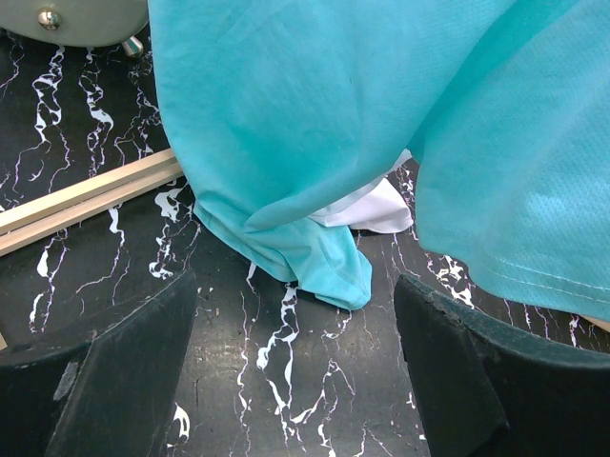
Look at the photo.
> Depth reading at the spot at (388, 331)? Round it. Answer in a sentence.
It's roughly 16 in from the lens.
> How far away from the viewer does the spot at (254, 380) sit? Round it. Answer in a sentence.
The depth is 14 in.
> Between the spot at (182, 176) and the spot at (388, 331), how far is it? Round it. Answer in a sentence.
That's roughly 11 in.
